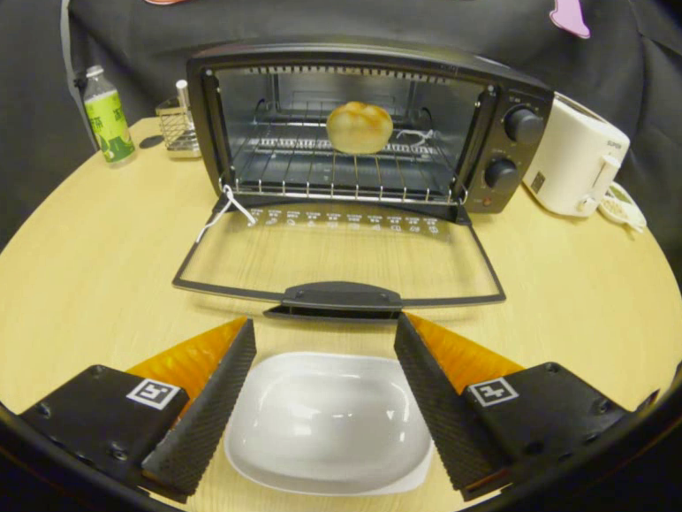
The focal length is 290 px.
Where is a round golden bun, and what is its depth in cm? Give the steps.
Location: (359, 126)
Edge pixels: (327, 121), (391, 136)
Span in pixels = √((391 − 327)² + (136 − 121)²) = 66 px
Real span ≈ 6.6 cm
Depth = focal length × real span / span in pixels = 290 × 6.6 / 66 = 29.0 cm
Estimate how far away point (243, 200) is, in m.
0.302
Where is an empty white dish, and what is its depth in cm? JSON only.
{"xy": [327, 424], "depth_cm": 14.4}
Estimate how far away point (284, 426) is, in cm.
14.1
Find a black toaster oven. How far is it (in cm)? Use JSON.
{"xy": [503, 145], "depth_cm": 22.7}
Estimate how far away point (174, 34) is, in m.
0.446
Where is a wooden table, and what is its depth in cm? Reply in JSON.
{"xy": [87, 278], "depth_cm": 22.5}
